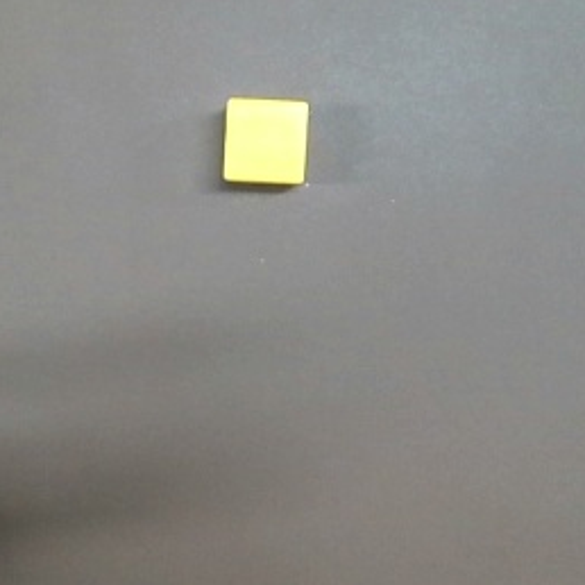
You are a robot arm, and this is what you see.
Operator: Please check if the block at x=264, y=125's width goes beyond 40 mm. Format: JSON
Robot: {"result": true}
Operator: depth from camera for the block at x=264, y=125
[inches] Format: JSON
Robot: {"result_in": 21.3}
